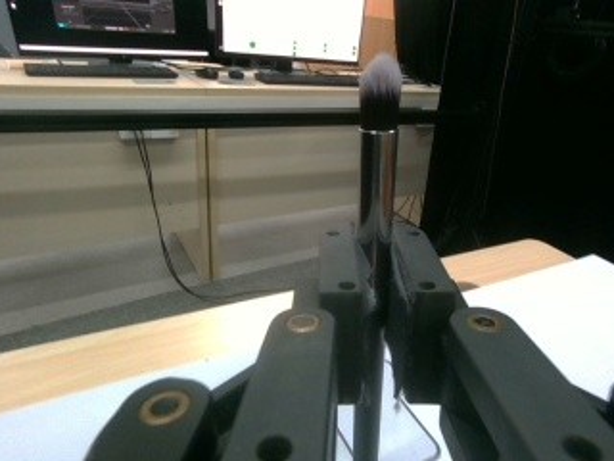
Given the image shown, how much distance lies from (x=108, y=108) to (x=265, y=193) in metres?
0.653

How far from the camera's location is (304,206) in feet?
5.657

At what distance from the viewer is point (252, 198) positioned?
62.97 inches

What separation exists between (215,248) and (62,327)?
0.554m

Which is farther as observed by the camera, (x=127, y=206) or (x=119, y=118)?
(x=127, y=206)

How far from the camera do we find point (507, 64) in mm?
1300

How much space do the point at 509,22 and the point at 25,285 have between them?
1.868m

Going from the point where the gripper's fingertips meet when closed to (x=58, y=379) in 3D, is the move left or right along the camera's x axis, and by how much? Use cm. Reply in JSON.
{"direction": "left", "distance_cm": 23.7}

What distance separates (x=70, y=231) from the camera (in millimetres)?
1323

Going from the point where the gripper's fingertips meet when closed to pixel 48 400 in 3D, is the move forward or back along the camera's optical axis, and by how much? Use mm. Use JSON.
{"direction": "forward", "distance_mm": 221}

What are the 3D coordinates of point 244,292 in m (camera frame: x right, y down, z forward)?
(-0.241, 0.244, 1.646)

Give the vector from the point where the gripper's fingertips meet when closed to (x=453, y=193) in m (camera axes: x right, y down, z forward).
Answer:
(0.527, -0.146, 1.397)

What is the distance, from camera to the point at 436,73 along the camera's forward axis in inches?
77.61

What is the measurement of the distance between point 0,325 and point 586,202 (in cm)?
184.3

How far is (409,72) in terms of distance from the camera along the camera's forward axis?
2114mm

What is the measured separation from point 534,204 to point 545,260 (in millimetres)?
832

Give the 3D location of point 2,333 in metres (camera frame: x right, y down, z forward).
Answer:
(-0.940, 0.318, 1.337)

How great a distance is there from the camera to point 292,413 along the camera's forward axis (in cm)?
5.2

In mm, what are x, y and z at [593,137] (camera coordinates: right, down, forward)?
(826, -268, 1144)

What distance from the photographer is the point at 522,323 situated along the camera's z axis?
45.9 cm

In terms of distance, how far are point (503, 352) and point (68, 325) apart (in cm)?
157.7

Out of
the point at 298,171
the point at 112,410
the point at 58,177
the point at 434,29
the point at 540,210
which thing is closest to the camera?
the point at 112,410

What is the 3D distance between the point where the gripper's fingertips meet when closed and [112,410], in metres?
0.304

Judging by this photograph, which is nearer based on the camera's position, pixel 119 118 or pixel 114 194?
pixel 119 118

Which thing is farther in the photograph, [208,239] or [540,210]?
[208,239]

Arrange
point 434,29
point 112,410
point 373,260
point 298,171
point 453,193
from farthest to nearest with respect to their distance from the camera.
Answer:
1. point 434,29
2. point 298,171
3. point 453,193
4. point 112,410
5. point 373,260

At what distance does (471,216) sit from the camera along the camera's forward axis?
1.580 m
